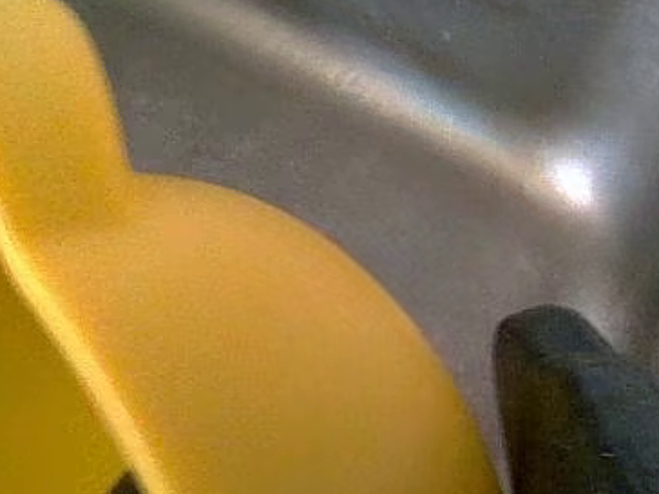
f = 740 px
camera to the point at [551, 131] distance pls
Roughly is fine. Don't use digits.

twenty-nine centimetres

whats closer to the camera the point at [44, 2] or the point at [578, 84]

the point at [44, 2]

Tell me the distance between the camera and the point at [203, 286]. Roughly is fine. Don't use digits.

seven centimetres

